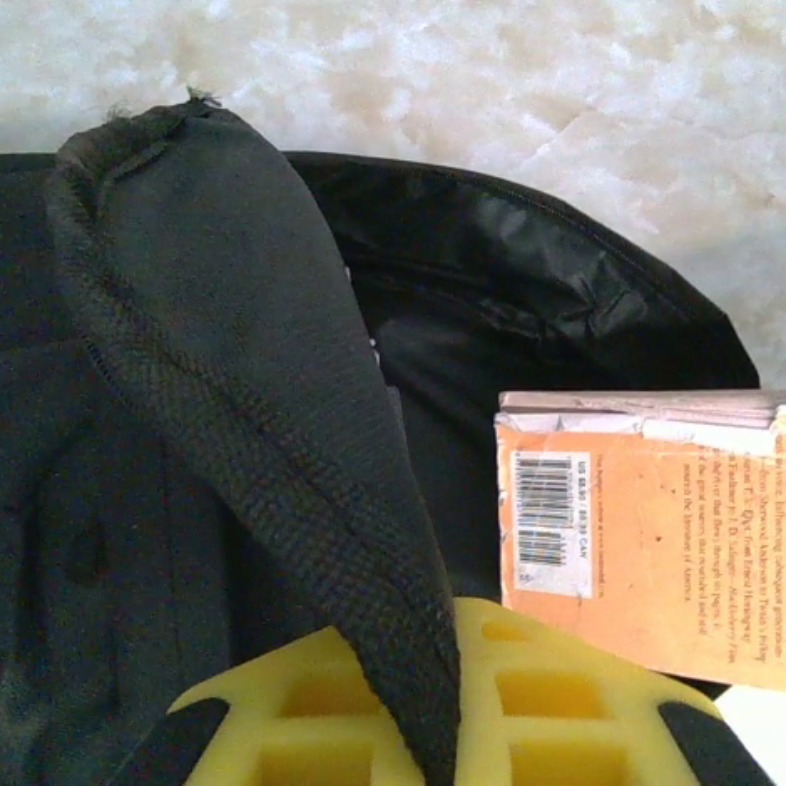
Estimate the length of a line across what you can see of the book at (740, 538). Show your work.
Real size ≈ 10.3 cm
Edges: (740, 393), (740, 683)
Size in the image = 683 - 393 = 290 px
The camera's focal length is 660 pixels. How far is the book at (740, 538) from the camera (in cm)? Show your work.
Distance = focal length · real size / size in the image = 660 · 10.3 / 290 = 23.4 cm
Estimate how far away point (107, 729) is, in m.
0.265
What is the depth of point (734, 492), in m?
0.226
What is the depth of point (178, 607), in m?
0.274
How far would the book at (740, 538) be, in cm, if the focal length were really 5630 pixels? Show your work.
Distance = focal length · real size / size in the image = 5630 · 10.3 / 290 = 200.0 cm
